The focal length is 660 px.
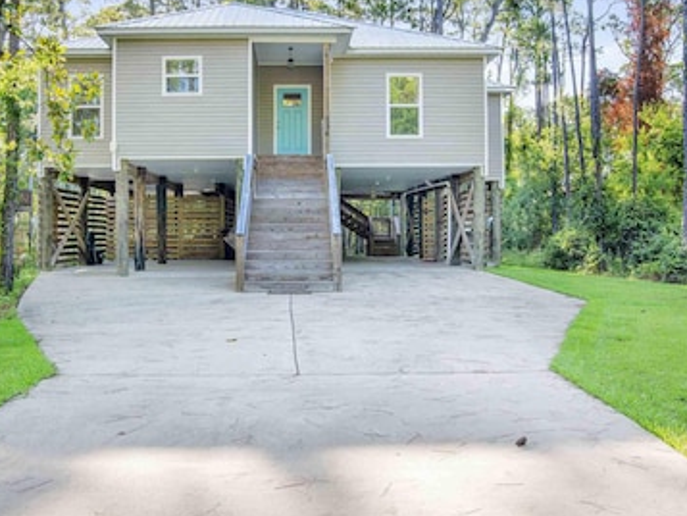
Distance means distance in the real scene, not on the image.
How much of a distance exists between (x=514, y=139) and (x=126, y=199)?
20.6 metres

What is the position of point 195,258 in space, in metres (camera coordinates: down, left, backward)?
(0.01, 4.67, -20.38)

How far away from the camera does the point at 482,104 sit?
1476 cm

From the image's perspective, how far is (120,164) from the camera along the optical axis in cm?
1330

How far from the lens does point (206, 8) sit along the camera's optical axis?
51.0ft

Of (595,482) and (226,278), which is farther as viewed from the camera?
(226,278)

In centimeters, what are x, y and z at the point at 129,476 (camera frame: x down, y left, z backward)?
(107, 106, -324)

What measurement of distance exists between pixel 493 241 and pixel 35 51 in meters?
13.1

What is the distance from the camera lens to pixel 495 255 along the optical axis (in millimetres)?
18159

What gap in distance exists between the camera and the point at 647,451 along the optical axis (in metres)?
3.73

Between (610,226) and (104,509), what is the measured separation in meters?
18.7

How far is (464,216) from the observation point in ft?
54.4

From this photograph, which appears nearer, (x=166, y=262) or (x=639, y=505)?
(x=639, y=505)

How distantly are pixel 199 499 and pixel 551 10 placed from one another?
29.4m

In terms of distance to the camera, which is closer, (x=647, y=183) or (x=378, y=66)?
(x=378, y=66)

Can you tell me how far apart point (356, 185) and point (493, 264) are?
5001mm

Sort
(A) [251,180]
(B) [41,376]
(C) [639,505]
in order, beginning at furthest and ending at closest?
(A) [251,180], (B) [41,376], (C) [639,505]

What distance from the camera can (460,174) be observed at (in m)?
16.3

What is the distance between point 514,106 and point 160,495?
118ft

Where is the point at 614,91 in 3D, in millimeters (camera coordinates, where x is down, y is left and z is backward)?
(-7544, -12102, -30552)

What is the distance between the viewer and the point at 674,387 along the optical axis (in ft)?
16.6

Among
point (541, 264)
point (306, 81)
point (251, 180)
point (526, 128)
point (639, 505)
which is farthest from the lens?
point (526, 128)

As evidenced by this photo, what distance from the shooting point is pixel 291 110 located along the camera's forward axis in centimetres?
1650
